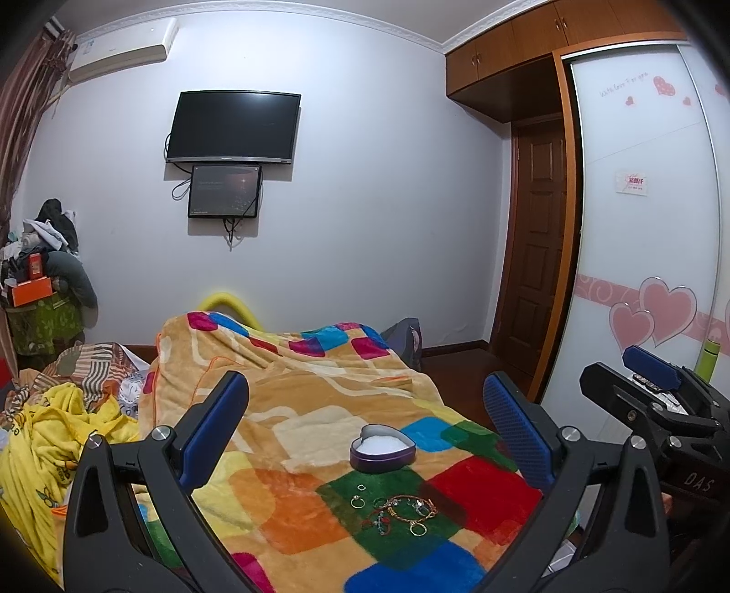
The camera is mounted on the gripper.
How much distance separates the camera from the spot at pixel <287, 382>? Measure in cm. Round it. Write numbers in words. fifty-five centimetres
Please compute the straight-line distance between the colourful blanket at <291, 411> and the spot at pixel <202, 254>. Measure in cm. Round it. Write numbers in words. one hundred twenty-four centimetres
So how far away from us is the colourful blanket at <291, 411> in this picture? Measure in cm. Round it. Write numbers in words. forty-nine centimetres
Out of the spot at pixel <359, 102> and the TV at <233, 127>, which one is the farther away? the spot at pixel <359, 102>
Along the viewing direction, how far away is the spot at pixel <202, 254>? Measure in cm. Round it. Write numbers in words. one hundred thirty-six centimetres
